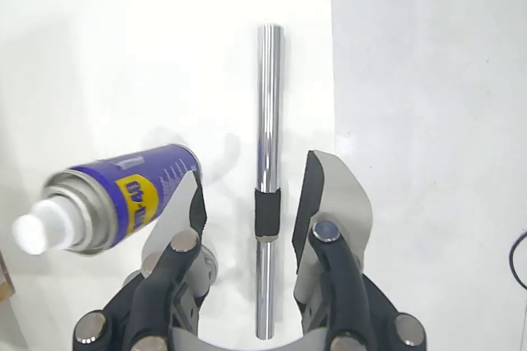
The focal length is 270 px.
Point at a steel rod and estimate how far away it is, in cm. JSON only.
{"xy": [267, 135], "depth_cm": 17.1}
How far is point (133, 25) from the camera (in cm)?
19.0
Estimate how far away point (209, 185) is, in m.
0.204
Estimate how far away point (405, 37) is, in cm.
65.1
